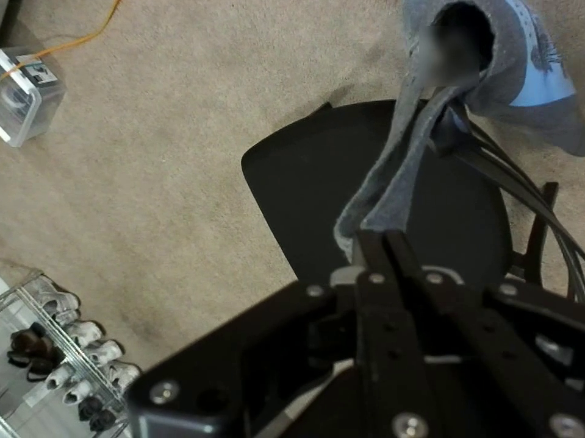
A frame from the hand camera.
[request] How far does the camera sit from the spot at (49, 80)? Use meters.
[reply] The camera is 1.607 meters from the spot at (49, 80).
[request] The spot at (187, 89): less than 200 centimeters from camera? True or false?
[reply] True.
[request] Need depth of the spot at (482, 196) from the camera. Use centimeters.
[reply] Depth: 71.0 centimeters.
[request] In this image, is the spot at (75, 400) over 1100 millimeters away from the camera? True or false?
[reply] True.
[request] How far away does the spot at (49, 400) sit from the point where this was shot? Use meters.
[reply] Roughly 2.329 meters from the viewpoint.
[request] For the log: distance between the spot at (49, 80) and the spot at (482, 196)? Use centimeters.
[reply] It comes to 153.7 centimeters.
